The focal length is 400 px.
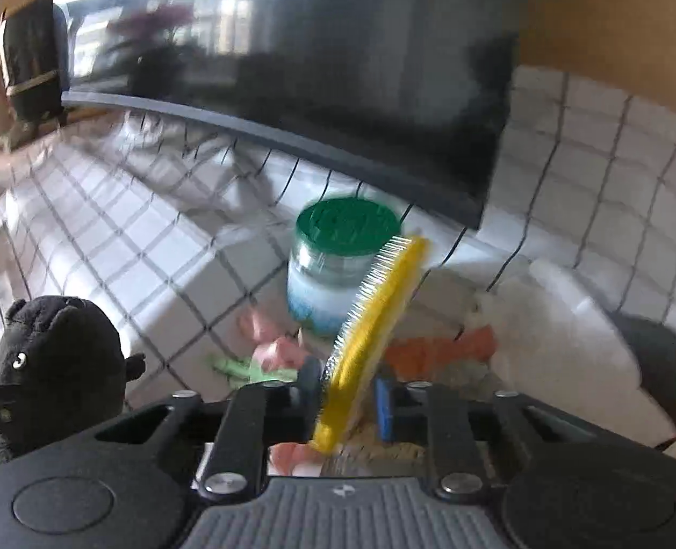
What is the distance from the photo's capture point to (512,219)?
0.906ft

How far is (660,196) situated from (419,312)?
0.20 meters

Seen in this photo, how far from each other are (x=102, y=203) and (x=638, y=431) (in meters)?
0.45

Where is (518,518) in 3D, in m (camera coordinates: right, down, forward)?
(0.025, 0.034, 0.045)

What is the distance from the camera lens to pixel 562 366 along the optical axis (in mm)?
214

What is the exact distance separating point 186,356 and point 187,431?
7.34 inches

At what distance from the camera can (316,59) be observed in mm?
224

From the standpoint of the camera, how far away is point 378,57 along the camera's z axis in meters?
0.20

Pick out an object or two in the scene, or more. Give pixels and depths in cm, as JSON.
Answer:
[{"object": "jar", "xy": [339, 258], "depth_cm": 21.6}, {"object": "yellow brush", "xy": [371, 333], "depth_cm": 12.2}, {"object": "plush toy", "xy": [57, 355], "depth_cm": 12.6}]

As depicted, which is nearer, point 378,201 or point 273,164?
point 378,201

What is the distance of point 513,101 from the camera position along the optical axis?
0.27 metres

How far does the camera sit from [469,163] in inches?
7.63

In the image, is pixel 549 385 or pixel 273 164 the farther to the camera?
pixel 273 164

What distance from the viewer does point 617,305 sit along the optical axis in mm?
225

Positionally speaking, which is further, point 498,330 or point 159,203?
point 159,203

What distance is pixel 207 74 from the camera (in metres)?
0.30

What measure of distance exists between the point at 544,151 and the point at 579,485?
27.6 cm

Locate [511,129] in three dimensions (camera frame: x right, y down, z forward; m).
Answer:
(0.135, -0.114, 0.280)
